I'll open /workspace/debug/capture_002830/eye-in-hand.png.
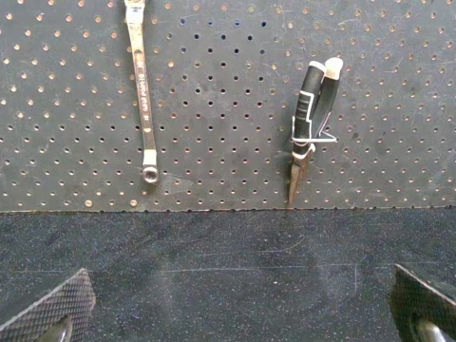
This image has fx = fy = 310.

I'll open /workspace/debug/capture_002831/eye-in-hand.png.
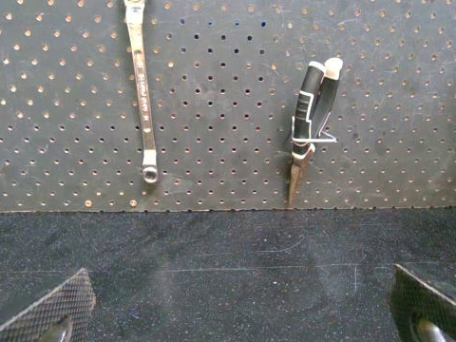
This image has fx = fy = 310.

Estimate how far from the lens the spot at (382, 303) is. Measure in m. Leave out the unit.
0.269
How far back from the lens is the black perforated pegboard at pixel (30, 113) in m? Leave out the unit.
0.320
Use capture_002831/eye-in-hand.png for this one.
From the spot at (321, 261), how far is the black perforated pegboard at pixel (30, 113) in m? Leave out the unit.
0.336
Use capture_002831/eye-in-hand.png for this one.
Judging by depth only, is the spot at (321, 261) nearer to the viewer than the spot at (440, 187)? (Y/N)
Y
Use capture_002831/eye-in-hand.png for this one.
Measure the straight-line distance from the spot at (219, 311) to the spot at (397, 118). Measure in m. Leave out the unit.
0.277
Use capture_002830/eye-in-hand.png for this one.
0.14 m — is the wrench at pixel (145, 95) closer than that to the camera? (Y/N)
N
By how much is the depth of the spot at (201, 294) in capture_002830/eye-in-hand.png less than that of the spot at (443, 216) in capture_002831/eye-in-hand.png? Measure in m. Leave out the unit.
0.101
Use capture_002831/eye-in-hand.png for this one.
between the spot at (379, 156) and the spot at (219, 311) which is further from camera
spot at (379, 156)
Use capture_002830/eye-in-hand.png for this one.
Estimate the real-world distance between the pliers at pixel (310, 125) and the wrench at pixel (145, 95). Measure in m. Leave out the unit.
0.171
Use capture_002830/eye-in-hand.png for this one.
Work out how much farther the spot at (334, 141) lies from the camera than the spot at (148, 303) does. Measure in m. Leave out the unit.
0.052
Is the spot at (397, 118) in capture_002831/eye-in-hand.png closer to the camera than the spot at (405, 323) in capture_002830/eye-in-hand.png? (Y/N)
N
